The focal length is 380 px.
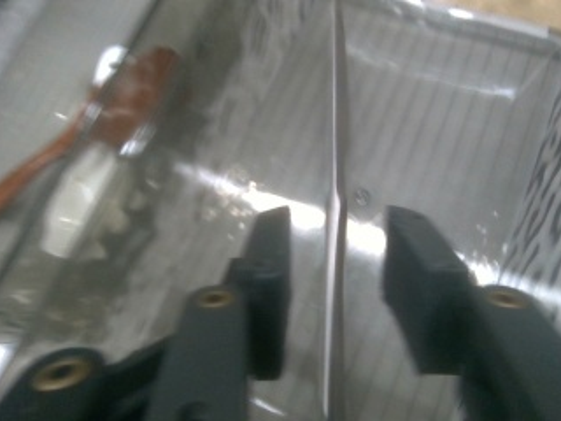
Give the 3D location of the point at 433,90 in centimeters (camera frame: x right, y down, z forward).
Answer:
(8.6, -6.8, 20.9)

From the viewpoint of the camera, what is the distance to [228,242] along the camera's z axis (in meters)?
0.20

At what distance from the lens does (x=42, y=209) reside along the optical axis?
13.9 centimetres

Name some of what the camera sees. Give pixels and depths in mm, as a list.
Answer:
- knife (337, 165): 204 mm

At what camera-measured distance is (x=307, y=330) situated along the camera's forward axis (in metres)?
0.18

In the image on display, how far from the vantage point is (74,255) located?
0.523ft

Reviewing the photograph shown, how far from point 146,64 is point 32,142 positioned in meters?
0.12

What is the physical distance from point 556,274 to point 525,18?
0.16 m

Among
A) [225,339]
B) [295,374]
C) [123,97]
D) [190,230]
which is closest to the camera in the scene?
[225,339]

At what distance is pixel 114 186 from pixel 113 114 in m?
0.03

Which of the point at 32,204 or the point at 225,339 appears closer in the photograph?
the point at 225,339

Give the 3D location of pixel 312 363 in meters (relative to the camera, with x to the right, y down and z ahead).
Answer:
(0.016, 0.073, 0.180)

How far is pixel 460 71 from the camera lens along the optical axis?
8.24 inches

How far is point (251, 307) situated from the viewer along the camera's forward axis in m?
0.08

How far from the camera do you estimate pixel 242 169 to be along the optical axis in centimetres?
21.3

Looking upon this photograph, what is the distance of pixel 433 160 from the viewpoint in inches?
7.78

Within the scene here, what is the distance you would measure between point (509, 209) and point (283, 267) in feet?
0.51

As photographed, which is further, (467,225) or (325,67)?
(325,67)
